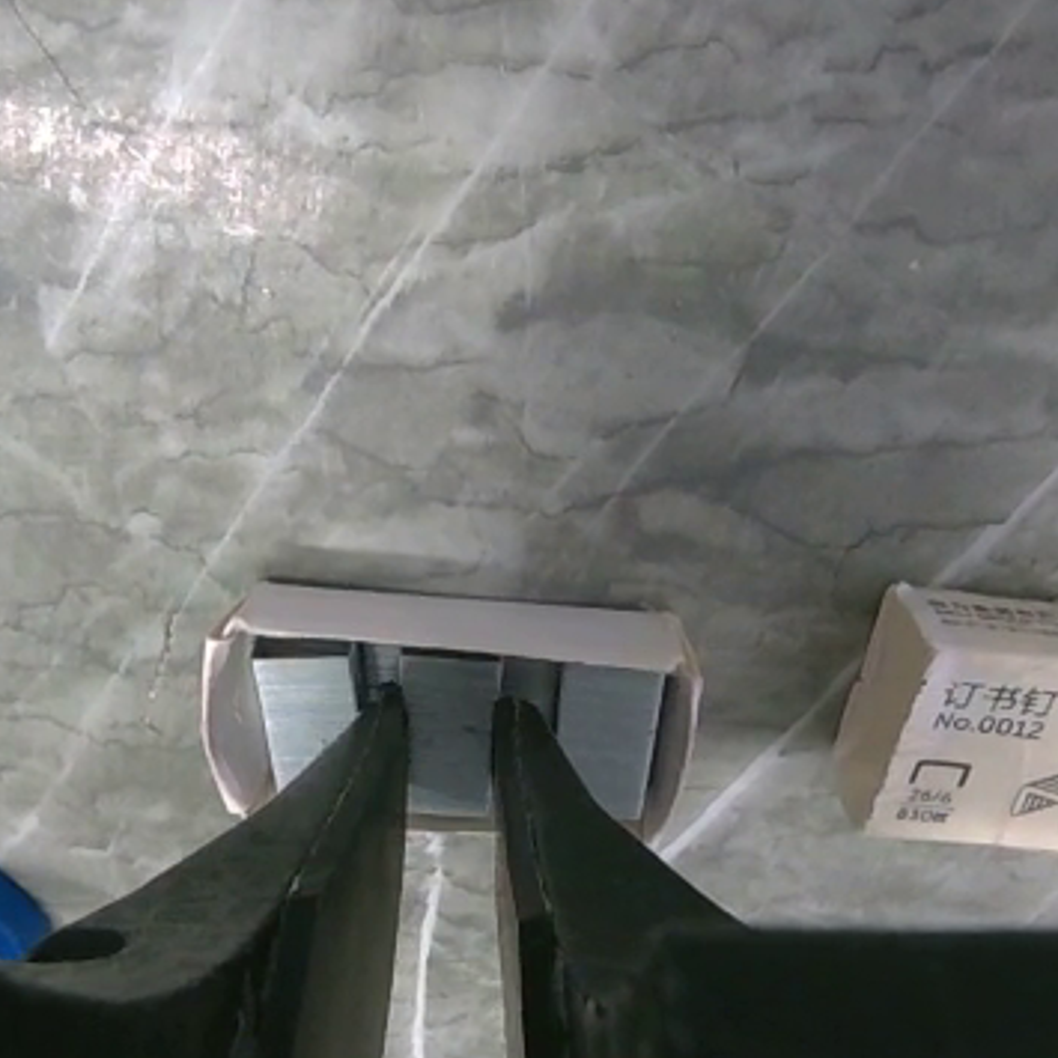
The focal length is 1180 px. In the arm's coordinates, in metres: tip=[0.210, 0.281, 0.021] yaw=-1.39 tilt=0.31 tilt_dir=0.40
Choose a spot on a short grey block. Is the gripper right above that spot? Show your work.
Short grey block: pixel (609, 704)
Going straight down, the gripper lands at: (447, 717)
Error right in the image ≈ 0.020 m
Error up in the image ≈ 0.003 m
Image right, in the arm's axes = (cos(yaw), sin(yaw)) = (cos(-1.39), sin(-1.39)) = (0.180, -0.984)
Image up, in the arm's axes = (-sin(yaw), cos(yaw)) = (0.984, 0.180)
Move = error right · image right + error up · image up = 0.020 · (0.180, -0.984) + 0.003 · (0.984, 0.180) = (0.007, -0.019) m
Goal = tip + move = (0.210, 0.281) + (0.007, -0.019) = (0.217, 0.262) m
Length of the move = √(0.007² + (-0.019)²) = 0.02025 m
Lined up (within 0.02 m)? 0.02025 ≥ 0.02, so no
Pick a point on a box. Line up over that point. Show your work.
Box: pixel (1008, 719)
Going straight down, the gripper lands at: (447, 717)
Error right in the image ≈ 0.066 m
Error up in the image ≈ 0.007 m
Image right, in the arm's axes = (cos(yaw), sin(yaw)) = (cos(-1.39), sin(-1.39)) = (0.180, -0.984)
Image up, in the arm's axes = (-sin(yaw), cos(yaw)) = (0.984, 0.180)
Move = error right · image right + error up · image up = 0.066 · (0.180, -0.984) + 0.007 · (0.984, 0.180) = (0.019, -0.064) m
Goal = tip + move = (0.210, 0.281) + (0.019, -0.064) = (0.229, 0.217) m
Length of the move = √(0.019² + (-0.064)²) = 0.067 m
Lined up before the move (within 0.02 m)? 0.067 ≥ 0.02, so no
